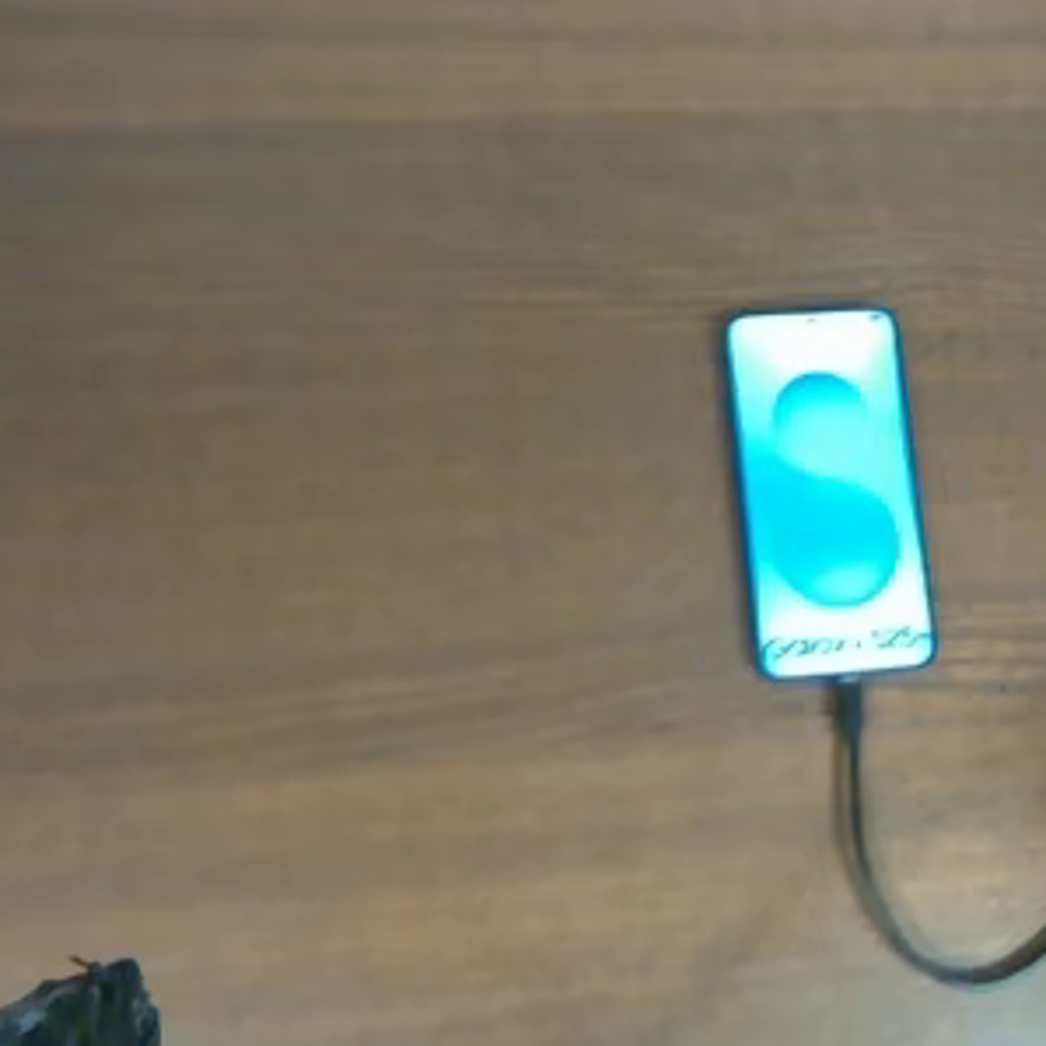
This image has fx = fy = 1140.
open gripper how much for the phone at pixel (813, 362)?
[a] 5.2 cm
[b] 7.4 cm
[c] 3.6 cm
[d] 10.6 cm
[b] 7.4 cm
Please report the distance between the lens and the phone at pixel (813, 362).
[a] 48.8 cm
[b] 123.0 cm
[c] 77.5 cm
[a] 48.8 cm
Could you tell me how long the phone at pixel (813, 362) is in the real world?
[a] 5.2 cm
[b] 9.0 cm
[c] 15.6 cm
[c] 15.6 cm
